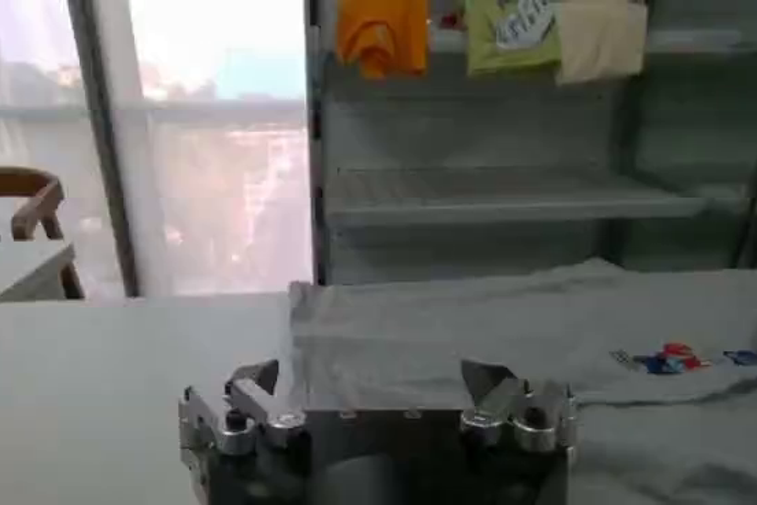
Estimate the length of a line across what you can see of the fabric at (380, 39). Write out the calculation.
True size ≈ 18.1 cm
Endpoints: (336, 39), (427, 39)
Size in the image = 427 - 336 = 91 px
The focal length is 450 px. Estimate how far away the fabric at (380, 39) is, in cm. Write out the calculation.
Distance from the camera = focal length * true size / size in the image = 450 * 18.1 / 91 = 89.5 cm
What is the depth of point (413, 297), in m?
0.47
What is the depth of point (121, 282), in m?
1.72
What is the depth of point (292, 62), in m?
1.44
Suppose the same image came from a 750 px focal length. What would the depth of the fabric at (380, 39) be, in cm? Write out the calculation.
Distance from the camera = focal length * true size / size in the image = 750 * 18.1 / 91 = 149.2 cm
